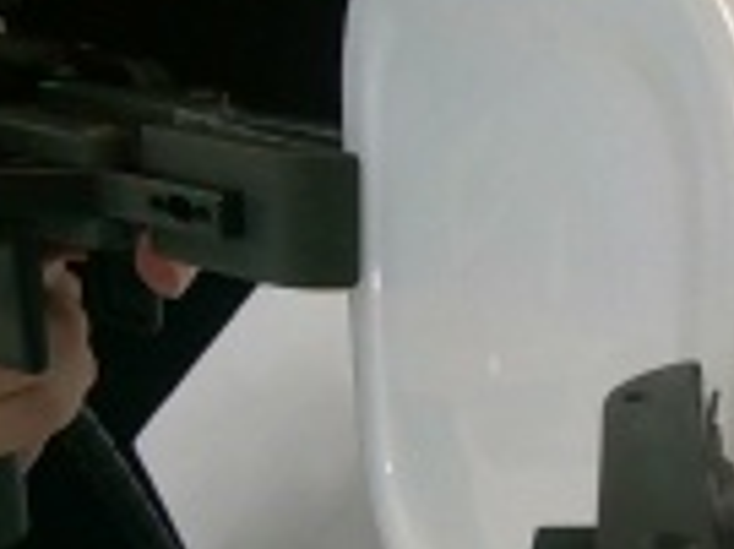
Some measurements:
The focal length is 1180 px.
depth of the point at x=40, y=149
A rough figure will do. It's about 9 in away.
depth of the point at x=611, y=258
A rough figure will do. It's about 6 in away.
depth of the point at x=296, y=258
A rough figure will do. It's about 8 in away.
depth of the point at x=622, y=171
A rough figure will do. It's about 6 in away.
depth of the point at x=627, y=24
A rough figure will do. It's about 5 in away.
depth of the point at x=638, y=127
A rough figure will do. It's about 6 in away.
